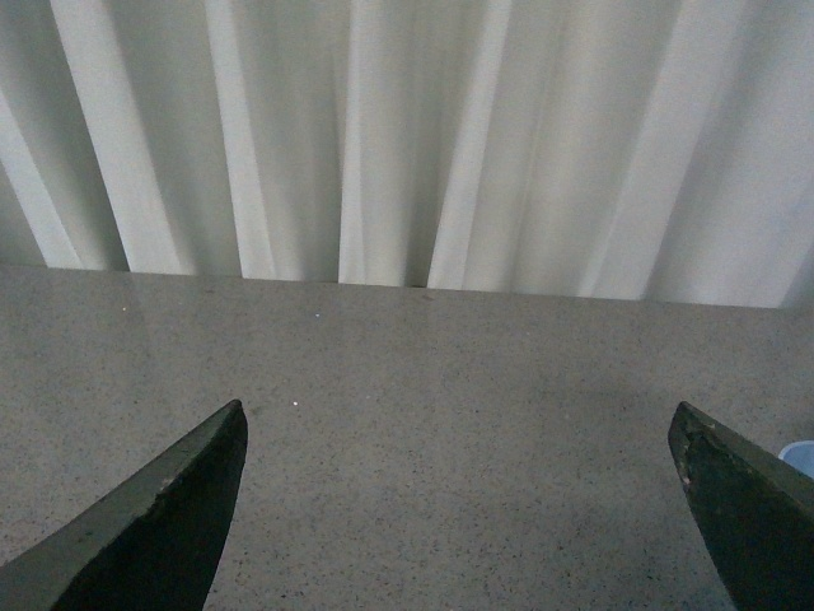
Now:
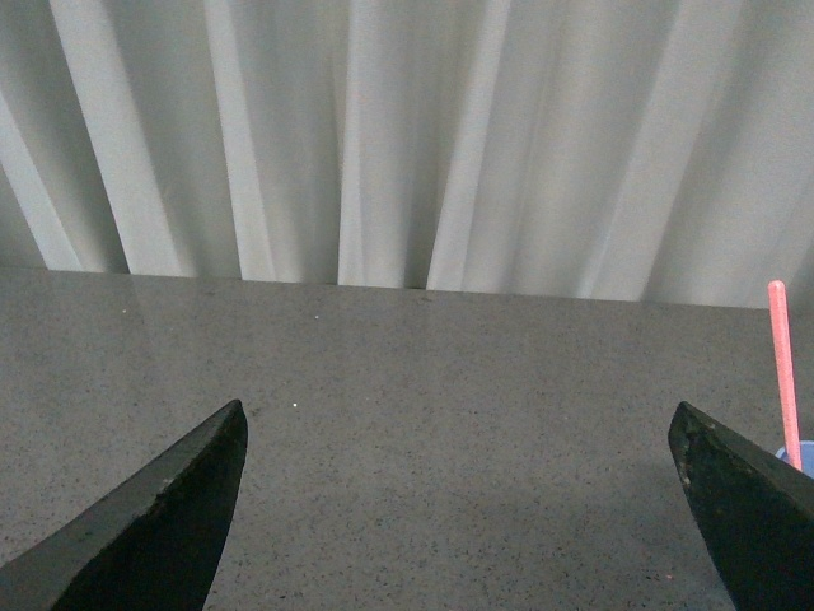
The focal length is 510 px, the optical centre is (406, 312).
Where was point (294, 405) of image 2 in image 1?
[294, 403]
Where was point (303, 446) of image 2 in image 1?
[303, 444]
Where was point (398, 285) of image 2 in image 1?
[399, 284]
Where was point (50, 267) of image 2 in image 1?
[50, 265]
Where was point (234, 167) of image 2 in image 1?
[235, 165]
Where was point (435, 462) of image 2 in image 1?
[436, 461]
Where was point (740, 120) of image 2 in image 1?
[742, 119]
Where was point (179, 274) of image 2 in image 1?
[180, 272]
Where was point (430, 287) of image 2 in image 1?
[431, 285]
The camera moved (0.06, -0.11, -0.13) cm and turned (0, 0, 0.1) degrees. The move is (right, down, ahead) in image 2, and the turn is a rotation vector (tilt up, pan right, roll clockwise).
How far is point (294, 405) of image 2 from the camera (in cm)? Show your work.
Match in image 1: (294, 403)
Lens distortion: small
Corrected for the turn = (294, 403) rotated by (0, 0, -0.1) degrees = (294, 403)
Parallax in y = 403 - 405 = -2 px, too small to triangulate
Depth by eye ≈ 49.1 cm
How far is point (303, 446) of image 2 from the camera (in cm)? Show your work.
Match in image 1: (303, 444)
Lens distortion: small
Corrected for the turn = (303, 444) rotated by (0, 0, -0.1) degrees = (303, 444)
Parallax in y = 444 - 446 = -2 px, too small to triangulate
Depth by eye ≈ 44.7 cm
